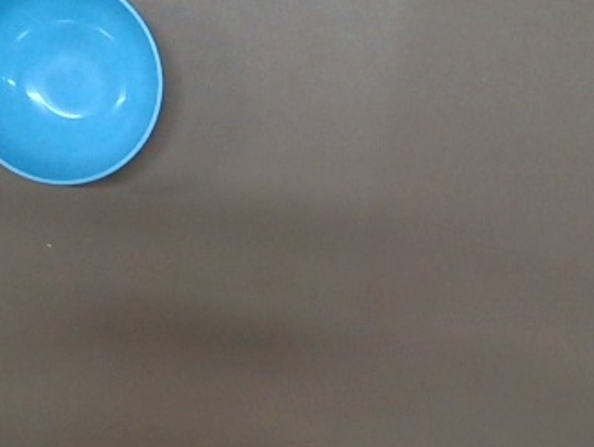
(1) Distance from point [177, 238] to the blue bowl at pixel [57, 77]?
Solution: 14.4 cm
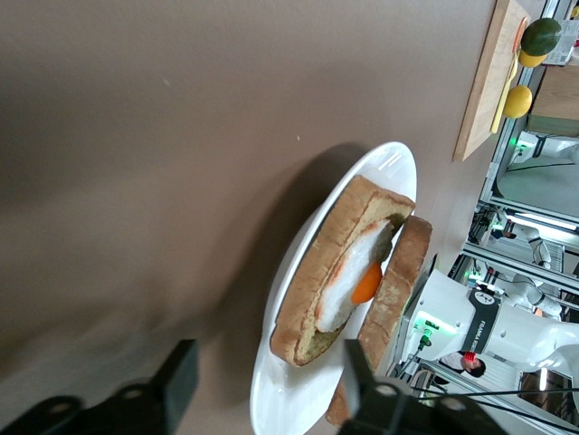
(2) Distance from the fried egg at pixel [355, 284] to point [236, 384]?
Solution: 9.8 cm
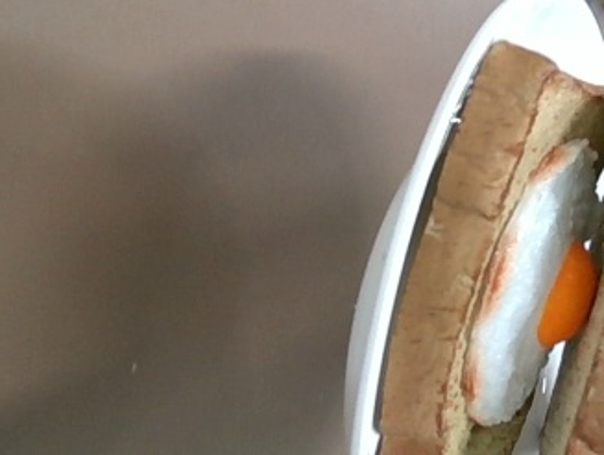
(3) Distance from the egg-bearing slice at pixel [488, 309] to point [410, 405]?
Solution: 3.2 cm
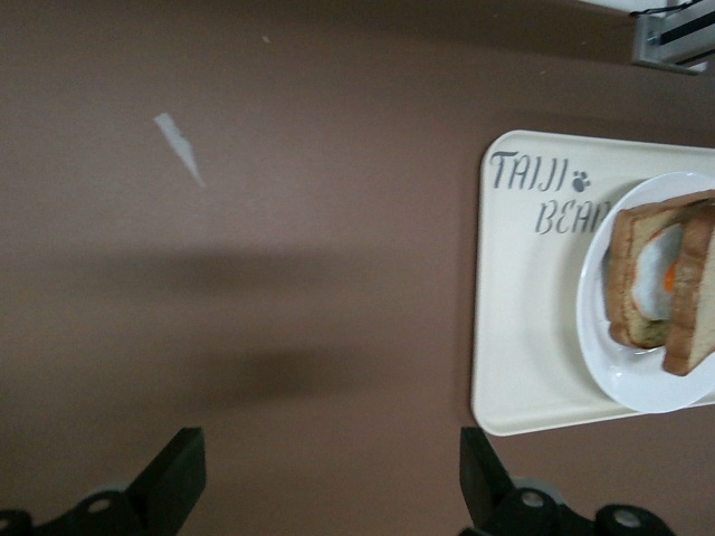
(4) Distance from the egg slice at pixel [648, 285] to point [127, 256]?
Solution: 42.2 cm
